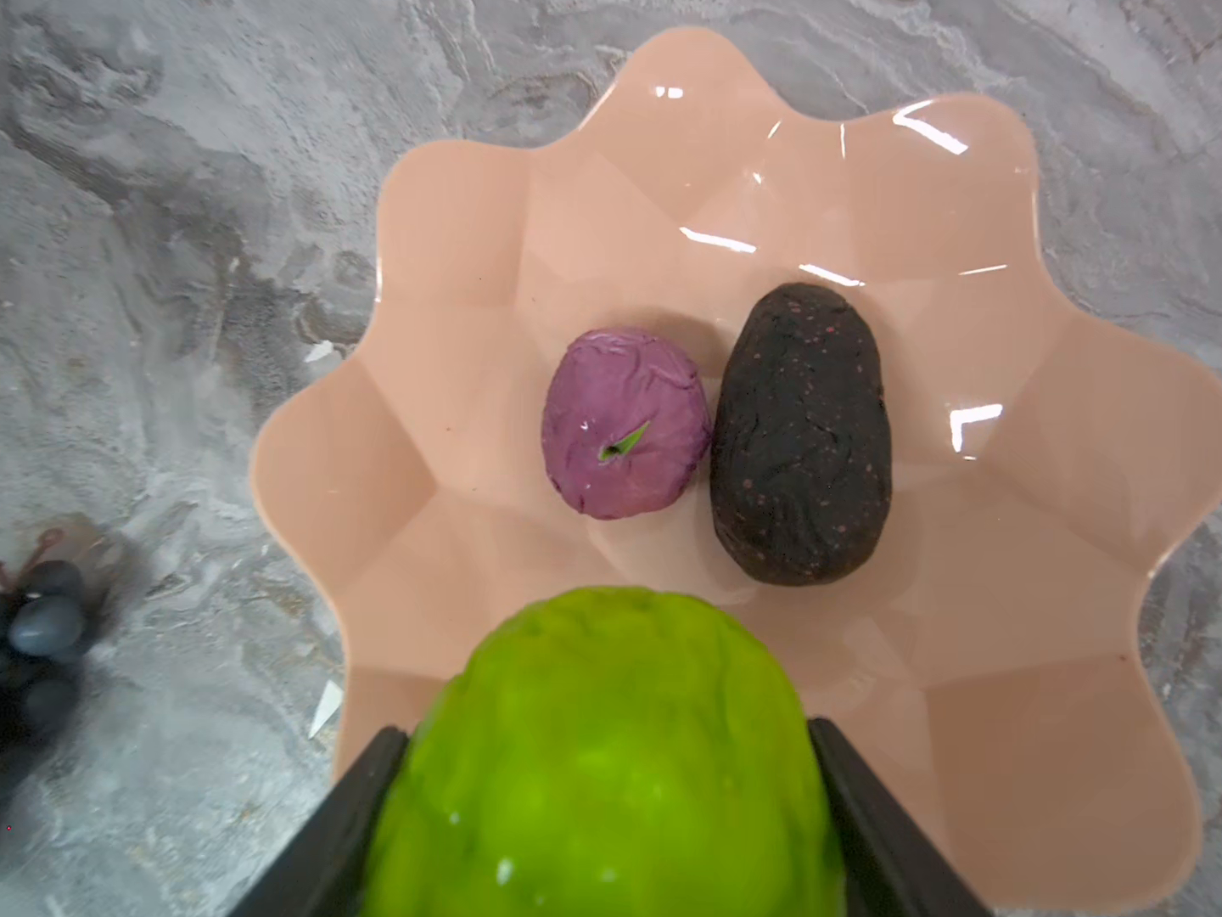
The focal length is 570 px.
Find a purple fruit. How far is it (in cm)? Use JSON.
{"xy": [624, 417], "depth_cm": 16.5}
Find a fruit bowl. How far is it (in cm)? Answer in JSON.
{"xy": [1070, 438], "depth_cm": 15.9}
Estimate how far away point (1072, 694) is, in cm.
14.6
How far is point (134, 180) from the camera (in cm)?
27.7
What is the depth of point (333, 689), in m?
0.210
